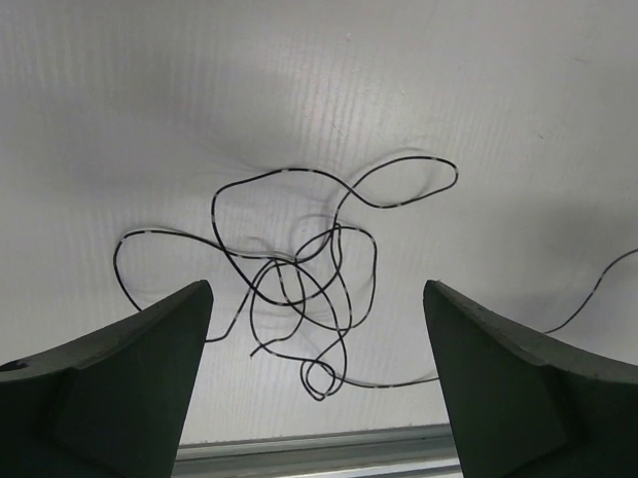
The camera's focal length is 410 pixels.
(1) I'd like the distance from the camera to the table at pixel <421, 73>. Tell me briefly.
Solution: Around 20.4 centimetres.
(2) camera to the surface at <625, 121> distance pls
Tell me briefly.
Solution: Maybe 24.5 centimetres.
(3) How far apart, point to point, are the surface at <426, 431> and the table at pixel <421, 73>? Tell me briefly.
Solution: About 26.4 centimetres.
(4) Please give distance of the surface at <413, 115> from the surface at <552, 390>. Tell me briefly.
Solution: Somewhere around 17.0 centimetres.
